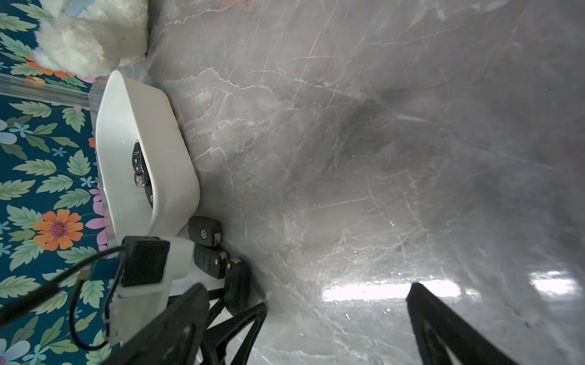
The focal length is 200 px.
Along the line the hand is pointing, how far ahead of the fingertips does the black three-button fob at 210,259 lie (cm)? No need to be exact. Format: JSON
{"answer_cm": 13}
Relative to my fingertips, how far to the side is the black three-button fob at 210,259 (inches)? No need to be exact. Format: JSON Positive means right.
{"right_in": -5}
